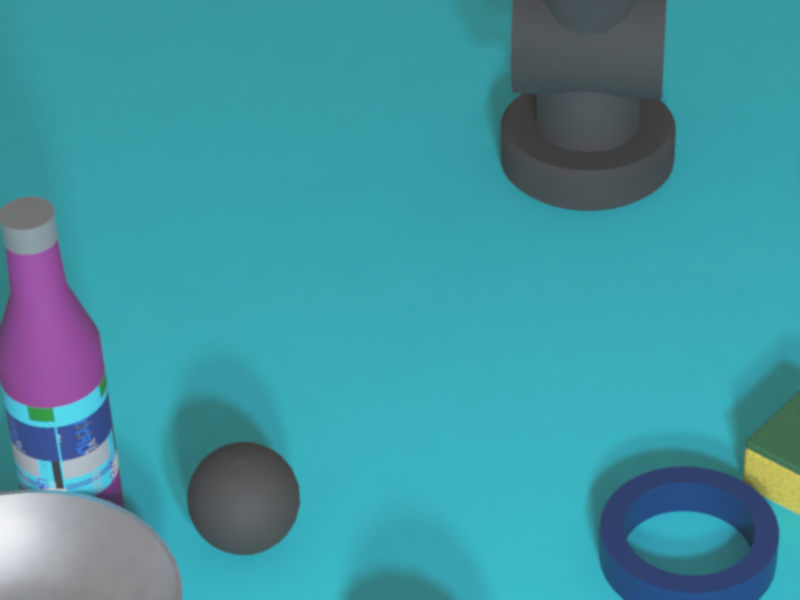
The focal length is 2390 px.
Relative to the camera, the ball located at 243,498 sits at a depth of 1.37 m.
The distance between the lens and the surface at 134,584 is 1.37 m.
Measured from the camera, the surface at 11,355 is 1.34 m away.
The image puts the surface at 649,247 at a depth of 1.63 m.
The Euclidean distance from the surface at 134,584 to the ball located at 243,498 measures 0.08 m.
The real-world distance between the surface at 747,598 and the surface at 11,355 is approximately 0.44 m.
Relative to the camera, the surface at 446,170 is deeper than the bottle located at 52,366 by 0.37 m.
